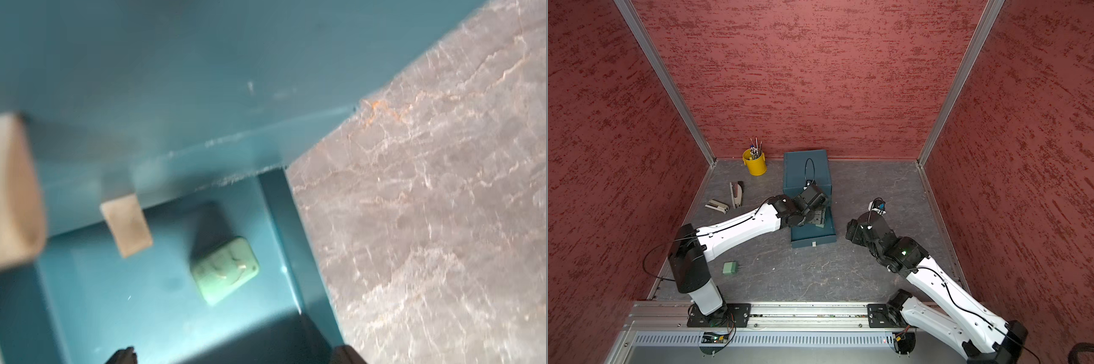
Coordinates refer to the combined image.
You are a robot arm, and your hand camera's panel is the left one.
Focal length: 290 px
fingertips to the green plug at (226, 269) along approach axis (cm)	7.9
